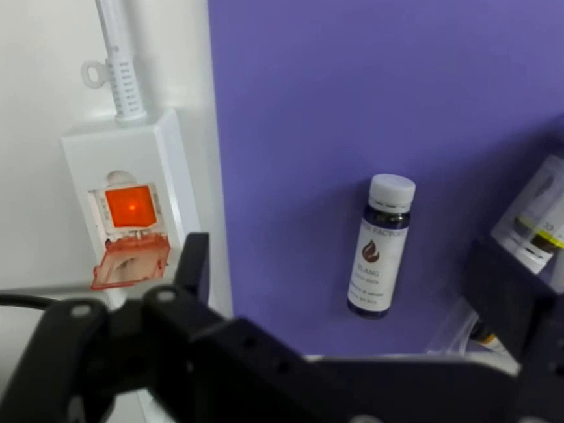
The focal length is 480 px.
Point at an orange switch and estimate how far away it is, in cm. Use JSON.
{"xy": [128, 200], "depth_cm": 22.9}
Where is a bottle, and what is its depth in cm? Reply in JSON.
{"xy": [386, 220], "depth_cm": 24.4}
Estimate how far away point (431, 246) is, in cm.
27.2
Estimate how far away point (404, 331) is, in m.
0.297
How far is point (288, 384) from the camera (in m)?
0.081
